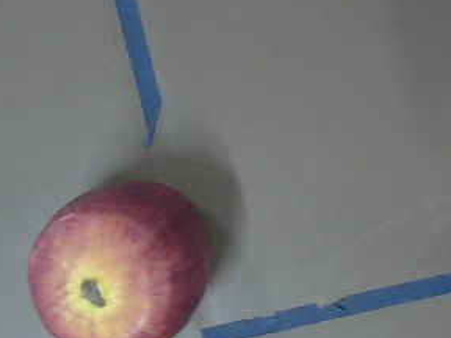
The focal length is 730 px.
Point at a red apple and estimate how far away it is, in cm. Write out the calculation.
Location: (122, 260)
Endpoints: (32, 293), (209, 249)
Span in the image = sqrt((209 - 32)^2 + (293 - 249)^2) = 182 px
Actual span: about 7.5 cm
Distance from the camera = focal length * actual span / span in the image = 730 * 7.5 / 182 = 30.1 cm
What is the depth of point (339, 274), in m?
0.354
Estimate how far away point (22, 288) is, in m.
0.360
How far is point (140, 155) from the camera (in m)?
0.350
